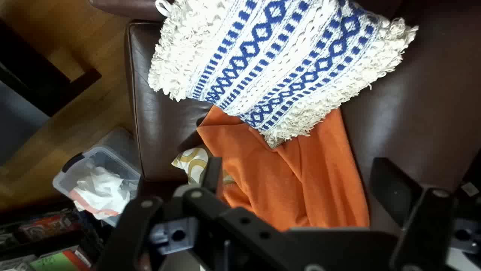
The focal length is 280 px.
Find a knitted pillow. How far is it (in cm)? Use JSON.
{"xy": [274, 58], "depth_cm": 54.3}
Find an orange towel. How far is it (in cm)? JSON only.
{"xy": [298, 185], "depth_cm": 77.1}
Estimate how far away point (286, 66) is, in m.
0.560
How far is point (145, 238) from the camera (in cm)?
9.0
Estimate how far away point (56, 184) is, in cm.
119.1
